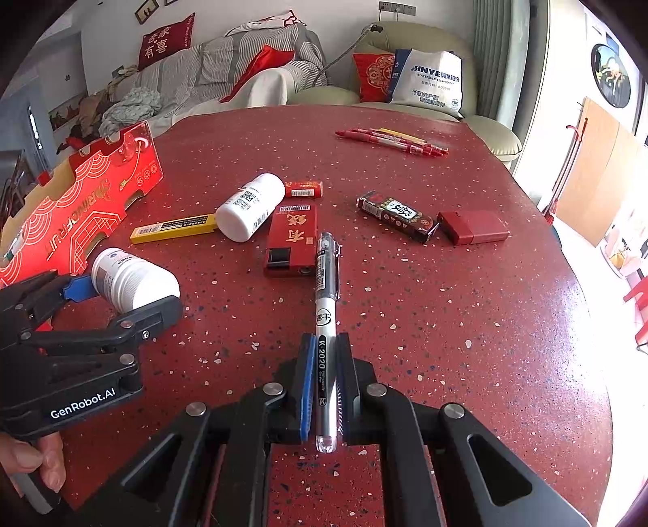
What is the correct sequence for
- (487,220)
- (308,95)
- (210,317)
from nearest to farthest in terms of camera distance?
(210,317), (487,220), (308,95)

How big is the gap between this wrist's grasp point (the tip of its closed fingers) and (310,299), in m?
0.033

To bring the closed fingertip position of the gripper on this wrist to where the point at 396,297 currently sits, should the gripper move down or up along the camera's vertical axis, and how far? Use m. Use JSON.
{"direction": "up", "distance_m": 0.024}

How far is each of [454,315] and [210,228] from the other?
19.2 cm

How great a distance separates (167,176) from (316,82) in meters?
1.239

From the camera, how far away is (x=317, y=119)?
39.8 cm

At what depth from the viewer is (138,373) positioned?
0.075m

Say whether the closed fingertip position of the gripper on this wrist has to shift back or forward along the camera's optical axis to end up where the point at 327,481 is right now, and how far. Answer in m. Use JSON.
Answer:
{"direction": "back", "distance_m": 0.045}

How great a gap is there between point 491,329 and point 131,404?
8.97 inches

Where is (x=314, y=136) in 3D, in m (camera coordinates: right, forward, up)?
(-0.018, 0.333, 0.212)

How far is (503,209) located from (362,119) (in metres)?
0.316

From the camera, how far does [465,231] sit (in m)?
0.177

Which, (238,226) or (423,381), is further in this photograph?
(238,226)

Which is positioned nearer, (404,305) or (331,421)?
(331,421)

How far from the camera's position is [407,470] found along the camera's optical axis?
41 millimetres

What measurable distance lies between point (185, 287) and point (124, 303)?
5.1cm

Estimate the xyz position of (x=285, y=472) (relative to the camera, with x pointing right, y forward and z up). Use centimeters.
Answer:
(-1.8, 8.7, -8.8)

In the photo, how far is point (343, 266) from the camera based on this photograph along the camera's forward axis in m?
0.166

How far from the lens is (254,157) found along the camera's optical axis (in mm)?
287

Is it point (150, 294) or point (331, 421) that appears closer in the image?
point (331, 421)

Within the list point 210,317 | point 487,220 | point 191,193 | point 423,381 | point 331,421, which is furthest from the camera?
point 191,193

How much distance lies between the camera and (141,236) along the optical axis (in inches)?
7.10

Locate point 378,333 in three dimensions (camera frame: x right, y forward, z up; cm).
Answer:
(2.9, 13.5, -3.1)

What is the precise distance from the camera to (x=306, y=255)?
15.8cm

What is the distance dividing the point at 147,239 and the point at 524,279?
12.93 inches

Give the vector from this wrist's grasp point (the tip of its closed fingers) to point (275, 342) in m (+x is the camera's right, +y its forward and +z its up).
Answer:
(-0.029, 0.003, 0.001)

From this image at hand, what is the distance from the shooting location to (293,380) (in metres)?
0.080
